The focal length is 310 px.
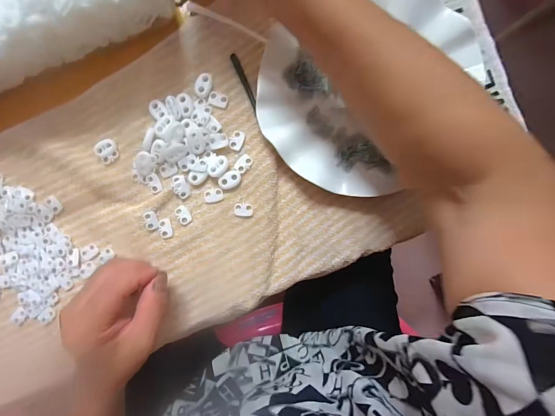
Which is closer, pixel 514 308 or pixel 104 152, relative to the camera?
pixel 514 308

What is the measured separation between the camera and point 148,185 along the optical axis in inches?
11.31

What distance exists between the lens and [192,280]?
299mm

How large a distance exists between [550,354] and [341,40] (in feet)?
0.627

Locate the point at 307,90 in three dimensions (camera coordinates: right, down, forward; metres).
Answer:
(0.026, -0.109, 0.289)

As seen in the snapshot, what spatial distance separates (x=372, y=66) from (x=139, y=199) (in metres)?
0.229

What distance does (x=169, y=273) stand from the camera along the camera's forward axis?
29.5 centimetres

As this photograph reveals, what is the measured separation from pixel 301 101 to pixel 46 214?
0.899 ft

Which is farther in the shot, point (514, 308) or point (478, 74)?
point (478, 74)

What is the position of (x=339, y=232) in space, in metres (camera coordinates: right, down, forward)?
(0.056, 0.023, 0.296)

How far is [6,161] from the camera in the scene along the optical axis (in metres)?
0.276

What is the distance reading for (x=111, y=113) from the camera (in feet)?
0.937

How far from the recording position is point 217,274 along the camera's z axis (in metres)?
0.300

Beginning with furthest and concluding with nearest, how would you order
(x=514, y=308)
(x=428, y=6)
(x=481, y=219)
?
(x=428, y=6) → (x=481, y=219) → (x=514, y=308)

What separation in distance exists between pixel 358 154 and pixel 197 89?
6.38 inches

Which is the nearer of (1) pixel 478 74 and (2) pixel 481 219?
(2) pixel 481 219

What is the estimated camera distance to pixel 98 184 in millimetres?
287

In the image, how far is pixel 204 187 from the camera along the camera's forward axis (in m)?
0.295

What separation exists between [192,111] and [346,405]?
0.281m

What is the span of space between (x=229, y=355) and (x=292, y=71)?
1.095 feet

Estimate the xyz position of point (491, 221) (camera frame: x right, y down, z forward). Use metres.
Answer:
(0.134, 0.009, 0.213)

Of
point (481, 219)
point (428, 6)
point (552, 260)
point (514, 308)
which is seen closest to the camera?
point (514, 308)

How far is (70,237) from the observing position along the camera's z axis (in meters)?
0.287
